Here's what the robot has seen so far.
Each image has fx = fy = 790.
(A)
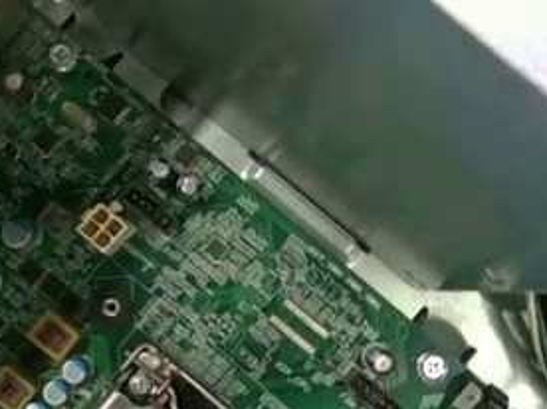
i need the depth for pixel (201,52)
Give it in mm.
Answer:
167
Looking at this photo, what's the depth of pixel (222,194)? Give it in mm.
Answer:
215
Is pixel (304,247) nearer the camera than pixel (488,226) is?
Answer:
No.
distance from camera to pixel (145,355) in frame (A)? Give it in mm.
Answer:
204
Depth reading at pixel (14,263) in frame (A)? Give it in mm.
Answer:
209
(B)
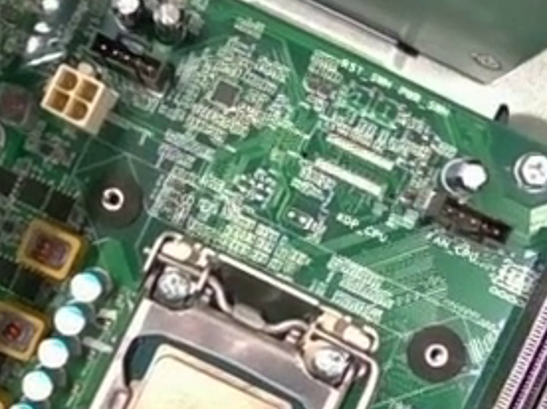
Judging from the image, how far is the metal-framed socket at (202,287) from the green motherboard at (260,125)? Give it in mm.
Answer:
36
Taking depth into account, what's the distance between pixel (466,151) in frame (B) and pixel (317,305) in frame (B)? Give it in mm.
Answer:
45
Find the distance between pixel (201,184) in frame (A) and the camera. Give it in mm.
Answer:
213
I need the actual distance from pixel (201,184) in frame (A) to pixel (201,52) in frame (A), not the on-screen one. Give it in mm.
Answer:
54
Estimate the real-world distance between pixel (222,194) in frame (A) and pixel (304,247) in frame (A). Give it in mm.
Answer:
27
